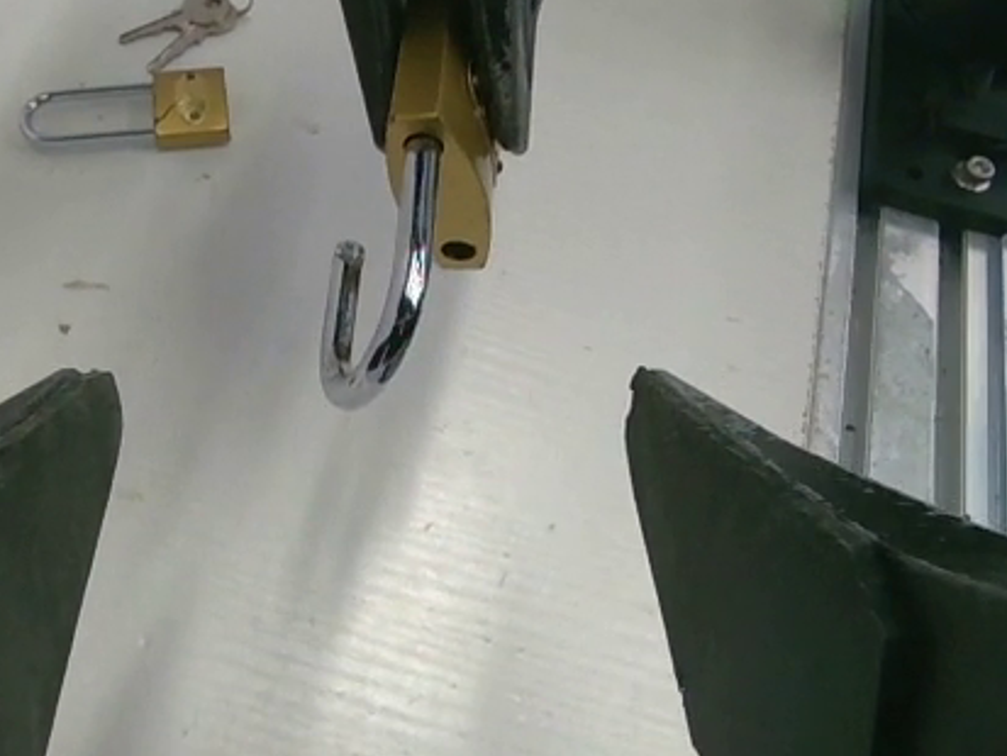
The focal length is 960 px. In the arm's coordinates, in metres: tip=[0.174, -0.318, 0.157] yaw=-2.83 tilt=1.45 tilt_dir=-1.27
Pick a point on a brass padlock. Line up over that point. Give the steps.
Brass padlock: pixel (188, 98)
Where the gripper would land: (349, 612)
Error right in the image ≈ -0.061 m
Error up in the image ≈ 0.171 m
Image right, in the arm's axes = (cos(yaw), sin(yaw)) = (cos(-2.83), sin(-2.83)) = (-0.952, -0.307)
Image up, in the arm's axes = (-sin(yaw), cos(yaw)) = (0.307, -0.952)
Move = error right · image right + error up · image up = -0.061 · (-0.952, -0.307) + 0.171 · (0.307, -0.952) = (0.111, -0.144) m
Target = tip + move = (0.174, -0.318) + (0.111, -0.144) = (0.285, -0.462) m
Distance to move = √(0.111² + (-0.144)²) = 0.182 m
Lined up before moving (within 0.02 m)? 0.182 ≥ 0.02, so no
